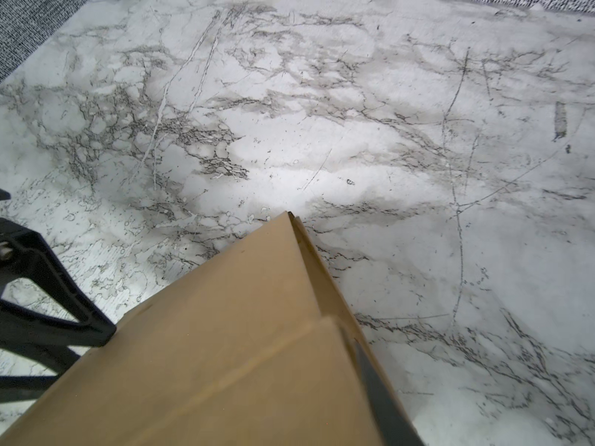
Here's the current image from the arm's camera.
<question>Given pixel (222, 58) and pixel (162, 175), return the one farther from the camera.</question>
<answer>pixel (222, 58)</answer>
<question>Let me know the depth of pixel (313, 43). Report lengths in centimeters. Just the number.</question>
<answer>34.5</answer>
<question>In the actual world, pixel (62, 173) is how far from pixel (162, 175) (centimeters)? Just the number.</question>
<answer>15.9</answer>
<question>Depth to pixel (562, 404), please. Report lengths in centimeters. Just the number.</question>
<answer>16.0</answer>
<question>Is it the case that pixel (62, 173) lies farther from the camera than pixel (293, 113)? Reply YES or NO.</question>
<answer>YES</answer>
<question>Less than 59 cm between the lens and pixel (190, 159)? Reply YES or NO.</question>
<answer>YES</answer>
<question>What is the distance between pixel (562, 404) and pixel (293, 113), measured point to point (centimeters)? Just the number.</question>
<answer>33.4</answer>
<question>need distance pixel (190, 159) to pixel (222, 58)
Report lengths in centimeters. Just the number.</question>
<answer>16.8</answer>
